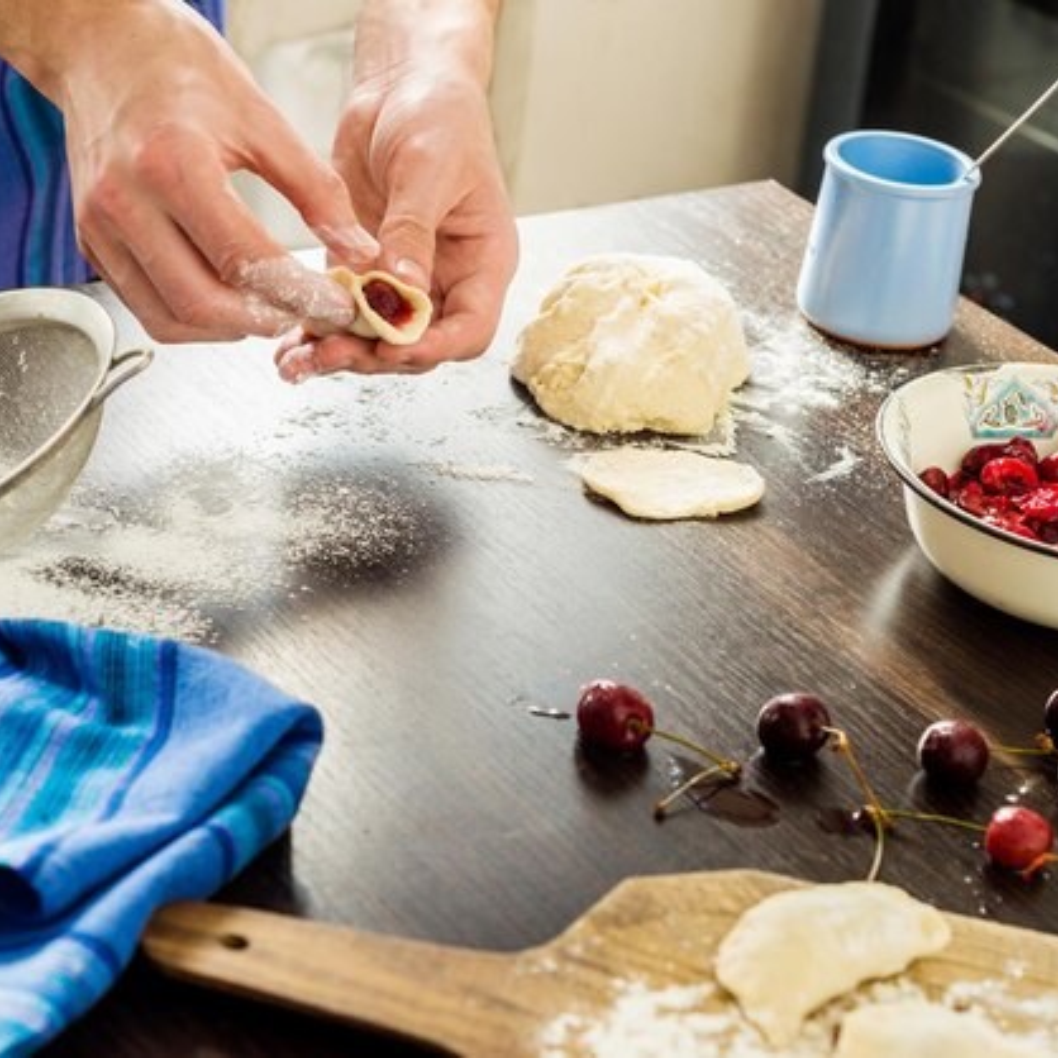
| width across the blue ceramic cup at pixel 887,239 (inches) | 2.8 |
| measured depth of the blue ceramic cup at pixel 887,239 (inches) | 52.9 |
